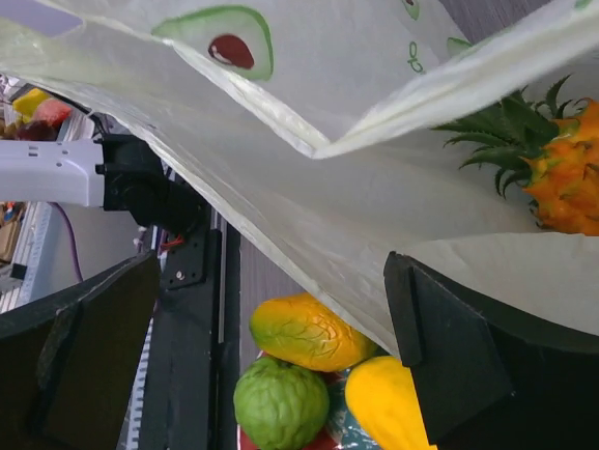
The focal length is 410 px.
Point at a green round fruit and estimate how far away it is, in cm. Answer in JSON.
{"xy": [281, 397], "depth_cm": 30.0}
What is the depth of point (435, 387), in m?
0.107
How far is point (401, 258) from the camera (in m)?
0.142
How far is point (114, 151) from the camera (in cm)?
45.5
